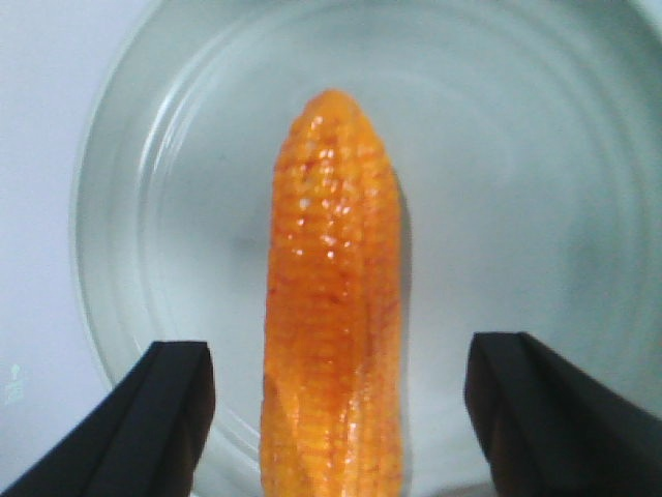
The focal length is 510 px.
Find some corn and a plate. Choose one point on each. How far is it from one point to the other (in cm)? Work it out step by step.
Corn: pixel (332, 439), depth ≈ 14.0 cm
Plate: pixel (515, 111), depth ≈ 15.4 cm
Offset across the image ≈ 10.8 cm
Depth offset = 15.4 - 14.0 = 1.4 cm
Total distance = sqrt(offset across the image^2 + depth offset^2) = sqrt(10.8^2 + 1.4^2) = 10.9 cm
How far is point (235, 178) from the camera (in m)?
0.185
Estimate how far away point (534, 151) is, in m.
0.153
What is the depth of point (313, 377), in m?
0.141
